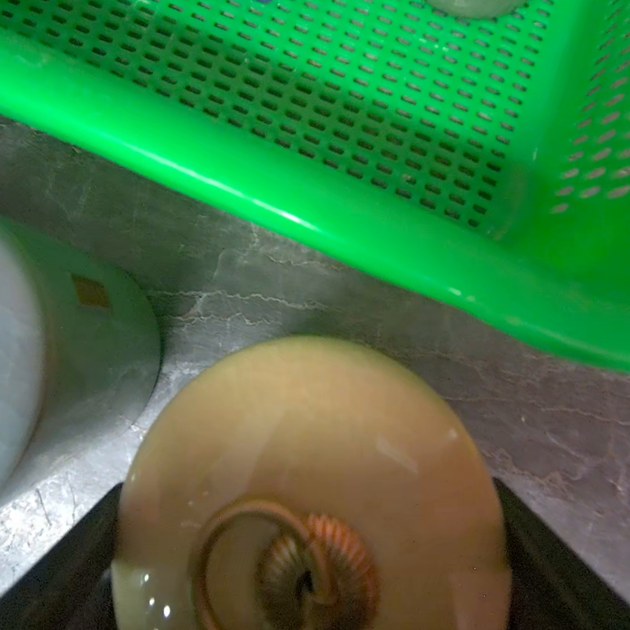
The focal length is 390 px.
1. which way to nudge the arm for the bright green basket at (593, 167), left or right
Right.
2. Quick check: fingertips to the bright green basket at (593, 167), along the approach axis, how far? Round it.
About 4 inches.
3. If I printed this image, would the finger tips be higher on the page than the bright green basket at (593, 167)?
No.
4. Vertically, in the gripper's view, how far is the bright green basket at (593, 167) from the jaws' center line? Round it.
Up: 2 inches.
